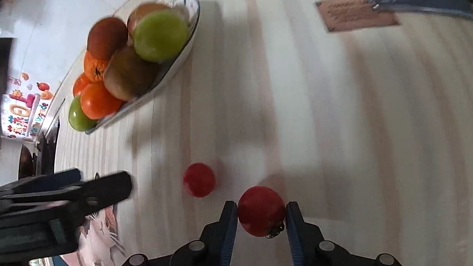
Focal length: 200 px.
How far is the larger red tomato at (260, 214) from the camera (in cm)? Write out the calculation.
True size ≈ 3.2 cm
Opposite edges: (259, 236), (263, 186)
Size in the image = √((263 - 259)² + (236 - 186)²) = 50 px
Distance from the camera = focal length × true size / size in the image = 200 × 3.2 / 50 = 12.8 cm
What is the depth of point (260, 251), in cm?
14.1
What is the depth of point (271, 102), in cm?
15.5
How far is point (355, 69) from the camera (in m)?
0.134
